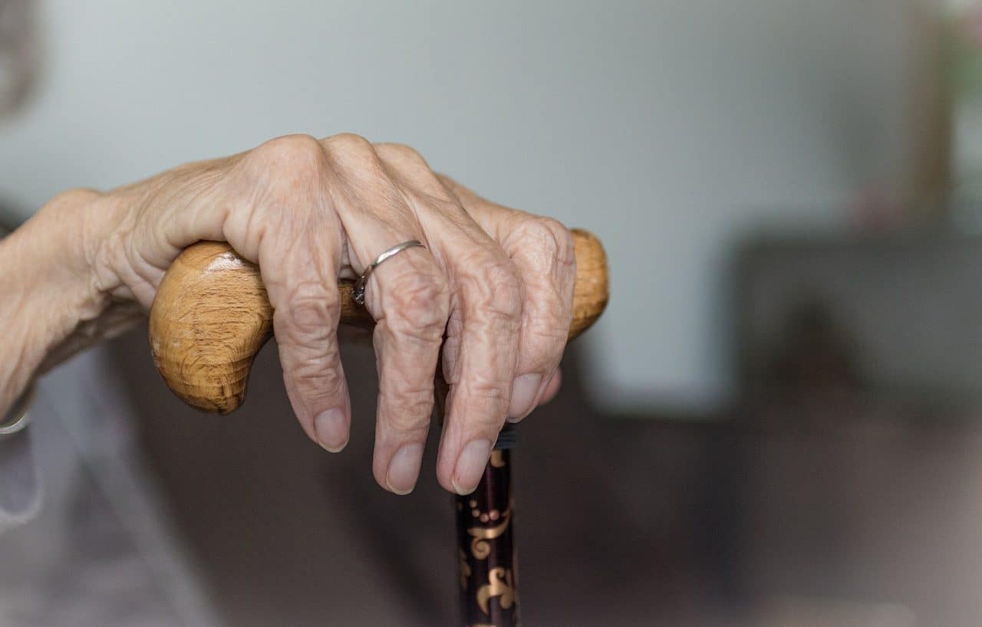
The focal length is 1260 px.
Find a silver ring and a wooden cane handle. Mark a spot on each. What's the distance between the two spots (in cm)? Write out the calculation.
Silver ring: pixel (376, 264), depth ~ 30.7 cm
Wooden cane handle: pixel (241, 320), depth ~ 30.5 cm
Difference in the image plane ~ 3.5 cm
Depth difference = 30.7 - 30.5 = 0.2 cm
Distance = sqrt(difference in the image plane**2 + depth difference**2) = sqrt(3.5**2 + 0.2**2) = 3.5 cm
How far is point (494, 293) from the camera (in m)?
0.32
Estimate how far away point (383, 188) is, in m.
0.33
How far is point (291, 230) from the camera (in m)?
0.30
